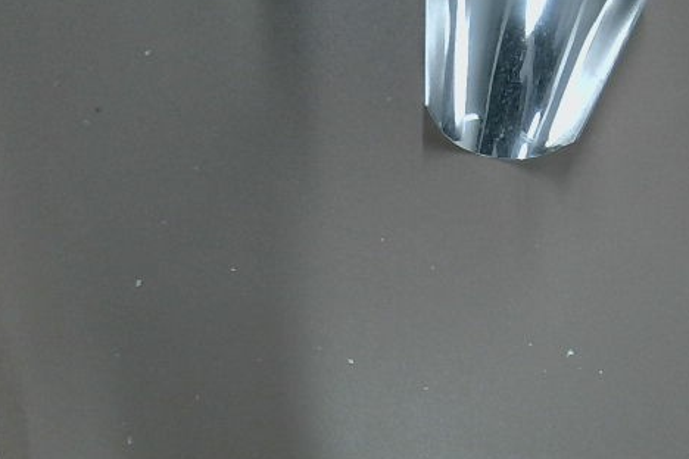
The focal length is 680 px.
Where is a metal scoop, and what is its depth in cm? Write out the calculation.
Position in the image: (536, 3)
Endpoints: (426, 41), (624, 41)
Apparent size = 624 - 426 = 198 px
Real size ≈ 8.5 cm
Distance from the camera = focal length · real size / apparent size = 680 · 8.5 / 198 = 29.2 cm
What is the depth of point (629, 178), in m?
0.316
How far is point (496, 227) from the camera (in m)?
0.315
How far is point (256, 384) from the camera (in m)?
0.316
